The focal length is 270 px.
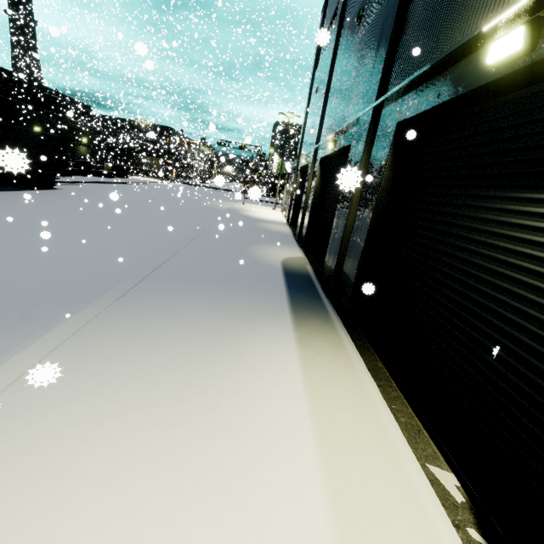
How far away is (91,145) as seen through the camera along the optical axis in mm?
37062

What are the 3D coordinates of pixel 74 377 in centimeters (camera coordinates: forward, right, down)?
(359, -261, 140)

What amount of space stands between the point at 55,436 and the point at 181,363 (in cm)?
164

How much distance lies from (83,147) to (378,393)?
153 feet

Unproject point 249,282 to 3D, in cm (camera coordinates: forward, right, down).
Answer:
(798, -66, 31)

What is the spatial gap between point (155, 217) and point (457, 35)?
16386 millimetres

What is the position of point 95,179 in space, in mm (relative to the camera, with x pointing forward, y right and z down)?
(31891, -20679, -10813)

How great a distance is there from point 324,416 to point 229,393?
131 cm

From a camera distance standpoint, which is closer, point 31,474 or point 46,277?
point 31,474

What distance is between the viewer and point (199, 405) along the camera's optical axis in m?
3.49

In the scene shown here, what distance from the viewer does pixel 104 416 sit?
3.13 metres

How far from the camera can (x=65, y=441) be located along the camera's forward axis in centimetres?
279

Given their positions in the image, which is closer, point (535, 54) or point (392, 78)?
point (535, 54)

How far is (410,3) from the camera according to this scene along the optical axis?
561cm

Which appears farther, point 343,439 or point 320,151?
point 320,151

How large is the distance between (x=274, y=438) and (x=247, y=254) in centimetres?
826

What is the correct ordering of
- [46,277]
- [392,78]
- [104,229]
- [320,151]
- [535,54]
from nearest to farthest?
[535,54] → [392,78] → [46,277] → [104,229] → [320,151]

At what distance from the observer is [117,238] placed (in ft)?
36.5

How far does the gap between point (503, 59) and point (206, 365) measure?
5.29 meters

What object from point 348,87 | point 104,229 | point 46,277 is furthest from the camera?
point 104,229

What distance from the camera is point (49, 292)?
20.2ft

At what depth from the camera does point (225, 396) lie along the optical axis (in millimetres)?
3697

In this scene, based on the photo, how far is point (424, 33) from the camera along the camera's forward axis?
4.88m
